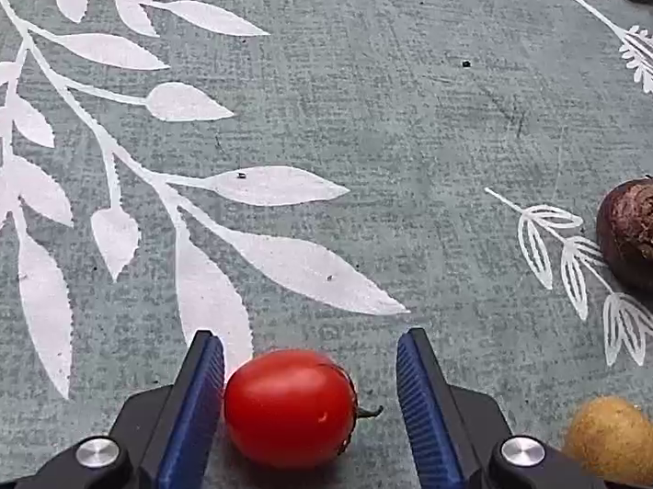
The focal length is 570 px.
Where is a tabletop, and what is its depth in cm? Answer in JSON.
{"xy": [316, 109], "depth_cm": 19.2}
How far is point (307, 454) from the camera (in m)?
0.105
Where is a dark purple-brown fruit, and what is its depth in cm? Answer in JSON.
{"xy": [649, 233], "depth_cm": 15.6}
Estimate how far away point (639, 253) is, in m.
0.156
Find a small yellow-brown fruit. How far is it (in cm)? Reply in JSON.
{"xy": [615, 440], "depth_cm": 10.8}
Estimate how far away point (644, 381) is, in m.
0.144
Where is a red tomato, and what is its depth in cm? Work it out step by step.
Pixel: (289, 408)
Opposite edges: (222, 410), (357, 410)
Span in the image = 357 - 222 = 135 px
True span ≈ 2.7 cm
Depth = focal length * true span / span in the image = 570 * 2.7 / 135 = 11.4 cm
